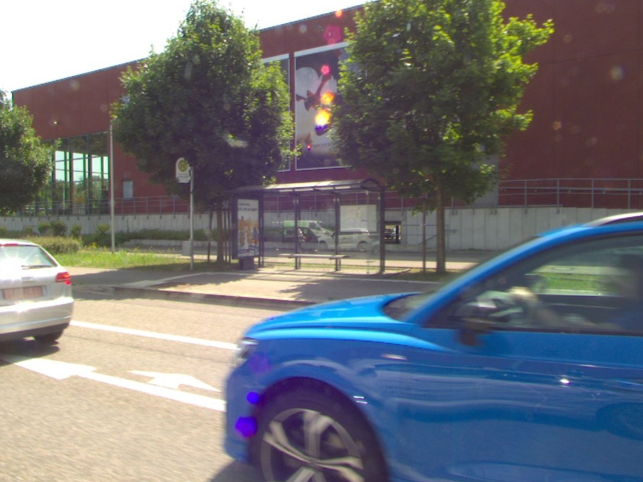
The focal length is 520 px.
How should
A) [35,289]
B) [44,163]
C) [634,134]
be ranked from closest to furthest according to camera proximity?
[35,289] → [634,134] → [44,163]

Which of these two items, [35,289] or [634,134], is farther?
[634,134]

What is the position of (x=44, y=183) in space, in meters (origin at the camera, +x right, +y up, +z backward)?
(-14.39, 2.86, -25.94)

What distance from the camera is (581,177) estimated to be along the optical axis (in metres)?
22.6

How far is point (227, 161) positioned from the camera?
15.5 metres

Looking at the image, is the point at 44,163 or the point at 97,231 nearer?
the point at 44,163

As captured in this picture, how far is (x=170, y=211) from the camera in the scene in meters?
34.0

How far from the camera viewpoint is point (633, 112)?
21.6 metres

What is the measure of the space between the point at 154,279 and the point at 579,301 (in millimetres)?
11944

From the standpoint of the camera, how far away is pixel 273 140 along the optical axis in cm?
1609

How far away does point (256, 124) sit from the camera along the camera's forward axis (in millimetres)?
15828

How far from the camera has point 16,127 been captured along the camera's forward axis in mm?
24534

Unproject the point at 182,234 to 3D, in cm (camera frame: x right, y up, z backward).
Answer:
(-818, 38, -3006)

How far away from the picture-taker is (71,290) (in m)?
6.73

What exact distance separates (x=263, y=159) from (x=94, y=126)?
25718 millimetres

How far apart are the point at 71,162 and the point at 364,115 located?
33174mm

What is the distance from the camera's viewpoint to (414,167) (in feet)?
43.0

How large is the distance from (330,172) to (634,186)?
1372 cm

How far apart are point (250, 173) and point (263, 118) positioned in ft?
5.49

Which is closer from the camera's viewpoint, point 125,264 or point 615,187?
point 125,264

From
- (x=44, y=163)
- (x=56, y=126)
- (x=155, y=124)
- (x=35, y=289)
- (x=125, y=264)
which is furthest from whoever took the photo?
(x=56, y=126)

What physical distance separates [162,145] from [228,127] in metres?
2.13

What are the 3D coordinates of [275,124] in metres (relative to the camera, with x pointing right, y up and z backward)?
(-1.44, 3.50, -16.06)
